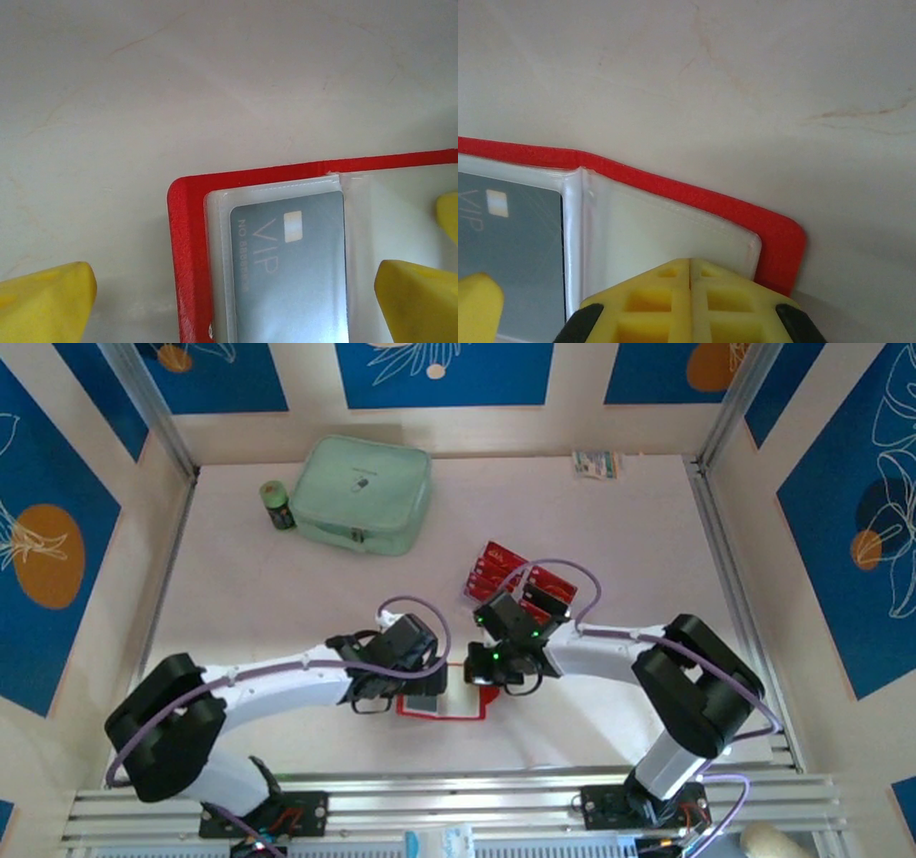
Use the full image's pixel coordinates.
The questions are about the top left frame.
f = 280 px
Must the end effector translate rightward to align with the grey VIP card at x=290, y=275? Yep
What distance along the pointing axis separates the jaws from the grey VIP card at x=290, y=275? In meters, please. 0.008 meters
